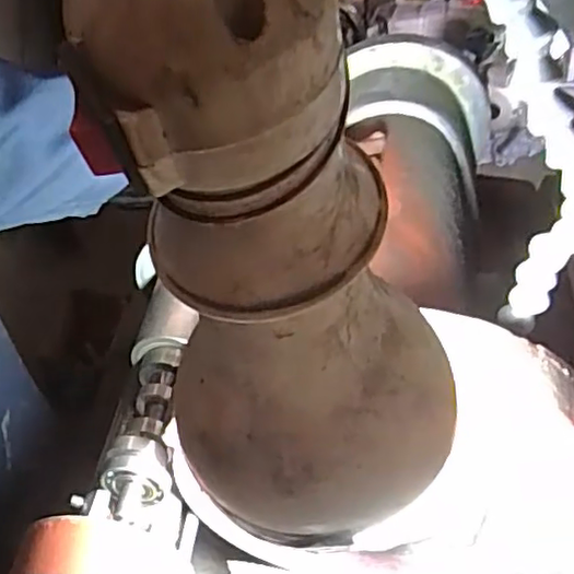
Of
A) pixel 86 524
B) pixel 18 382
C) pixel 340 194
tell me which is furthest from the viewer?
pixel 18 382

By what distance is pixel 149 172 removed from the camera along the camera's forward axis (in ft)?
0.308

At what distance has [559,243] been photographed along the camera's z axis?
286 millimetres

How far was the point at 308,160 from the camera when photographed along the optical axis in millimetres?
101

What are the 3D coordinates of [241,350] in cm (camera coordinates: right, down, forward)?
(-0.9, 1.3, 13.9)

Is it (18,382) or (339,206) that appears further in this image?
(18,382)

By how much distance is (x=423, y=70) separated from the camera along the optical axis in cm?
55.4

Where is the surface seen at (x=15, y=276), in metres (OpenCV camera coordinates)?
(-0.601, -0.026, 1.478)

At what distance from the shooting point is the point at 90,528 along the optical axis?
0.899 feet

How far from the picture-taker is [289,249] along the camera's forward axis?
112mm

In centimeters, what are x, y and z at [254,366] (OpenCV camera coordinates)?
(-0.7, 1.7, 14.1)

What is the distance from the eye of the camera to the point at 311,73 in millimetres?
90

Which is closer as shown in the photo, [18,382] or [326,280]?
[326,280]

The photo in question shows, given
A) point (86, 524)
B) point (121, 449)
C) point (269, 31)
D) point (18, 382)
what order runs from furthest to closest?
point (18, 382), point (121, 449), point (86, 524), point (269, 31)

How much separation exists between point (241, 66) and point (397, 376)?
0.093 metres

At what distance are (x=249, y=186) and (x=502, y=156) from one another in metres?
0.506

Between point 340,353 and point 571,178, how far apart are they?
157mm

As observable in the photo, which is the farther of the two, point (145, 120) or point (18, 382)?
point (18, 382)

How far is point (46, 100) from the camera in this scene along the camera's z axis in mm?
353

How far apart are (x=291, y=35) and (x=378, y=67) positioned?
1.624 feet

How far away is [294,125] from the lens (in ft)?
0.304

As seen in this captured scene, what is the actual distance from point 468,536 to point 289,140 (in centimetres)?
30.4
